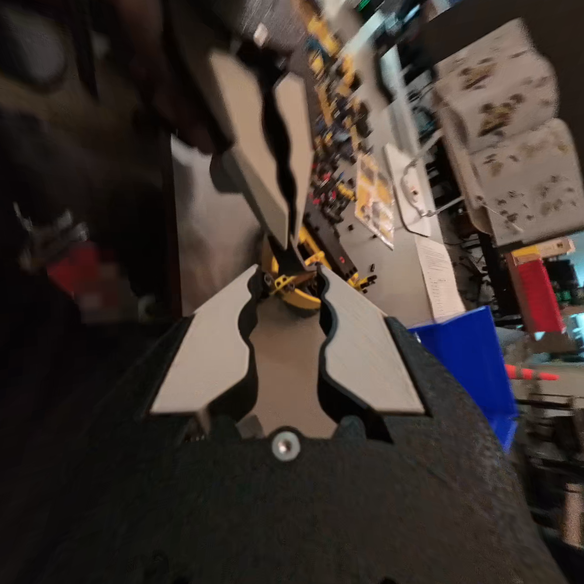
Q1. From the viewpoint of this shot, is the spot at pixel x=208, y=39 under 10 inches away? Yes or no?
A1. yes

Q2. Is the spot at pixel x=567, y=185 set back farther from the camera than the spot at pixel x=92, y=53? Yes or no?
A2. yes

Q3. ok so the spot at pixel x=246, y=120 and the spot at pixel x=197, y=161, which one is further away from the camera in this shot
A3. The spot at pixel x=197, y=161 is more distant.

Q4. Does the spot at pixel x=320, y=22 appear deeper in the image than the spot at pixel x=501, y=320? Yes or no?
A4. no

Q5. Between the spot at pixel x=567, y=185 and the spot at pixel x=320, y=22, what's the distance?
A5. 21.2 inches or so.

